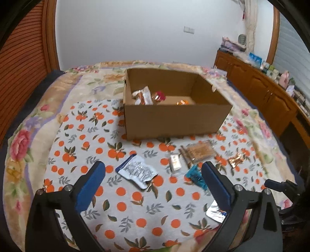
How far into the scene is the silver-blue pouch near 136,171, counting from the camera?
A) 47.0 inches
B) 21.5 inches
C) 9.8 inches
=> C
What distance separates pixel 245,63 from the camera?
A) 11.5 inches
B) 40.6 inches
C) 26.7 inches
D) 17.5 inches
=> B
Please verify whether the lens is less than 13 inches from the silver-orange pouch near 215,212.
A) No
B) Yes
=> B
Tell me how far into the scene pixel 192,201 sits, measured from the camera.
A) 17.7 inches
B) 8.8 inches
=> B
